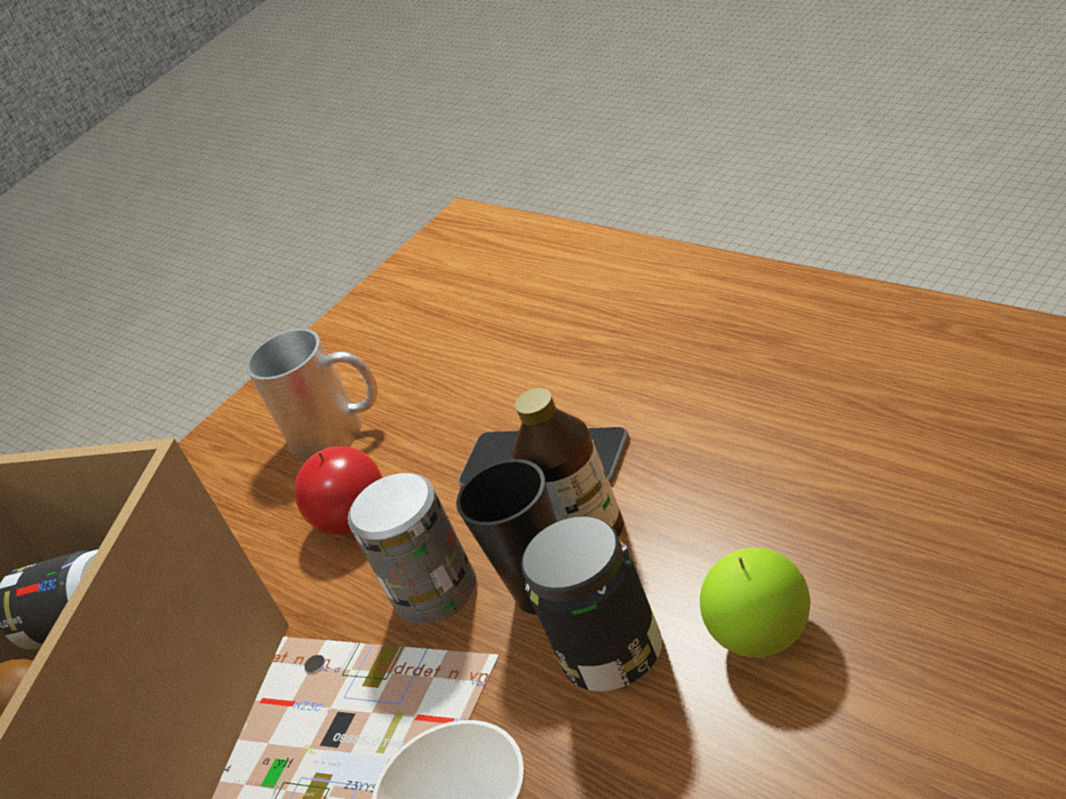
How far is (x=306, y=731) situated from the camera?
1225 millimetres

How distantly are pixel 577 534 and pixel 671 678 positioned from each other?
0.13 m

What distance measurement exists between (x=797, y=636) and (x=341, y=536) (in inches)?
18.41

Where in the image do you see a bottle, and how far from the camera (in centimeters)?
(565, 460), 121.6 centimeters

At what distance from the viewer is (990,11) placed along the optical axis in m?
3.39

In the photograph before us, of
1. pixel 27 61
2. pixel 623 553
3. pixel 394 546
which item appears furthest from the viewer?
pixel 27 61

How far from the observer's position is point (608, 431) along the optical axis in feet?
4.53

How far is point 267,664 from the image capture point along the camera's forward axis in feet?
4.24

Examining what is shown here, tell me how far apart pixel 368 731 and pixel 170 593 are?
7.37 inches

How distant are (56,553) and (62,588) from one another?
14.7 centimetres

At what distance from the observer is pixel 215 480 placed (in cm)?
153.0

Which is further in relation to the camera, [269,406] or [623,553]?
[269,406]

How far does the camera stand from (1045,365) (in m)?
1.28

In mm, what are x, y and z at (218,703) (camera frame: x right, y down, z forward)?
(-249, 241, 1222)

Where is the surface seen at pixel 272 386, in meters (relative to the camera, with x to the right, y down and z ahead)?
(-0.244, -0.012, 1.446)

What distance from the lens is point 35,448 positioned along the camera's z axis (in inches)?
128.35

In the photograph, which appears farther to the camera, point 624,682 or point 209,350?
point 209,350

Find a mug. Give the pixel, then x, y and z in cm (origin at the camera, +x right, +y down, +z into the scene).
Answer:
(308, 391), at (-21.2, -0.7, 145.4)

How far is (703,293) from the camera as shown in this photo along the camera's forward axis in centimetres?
151.0
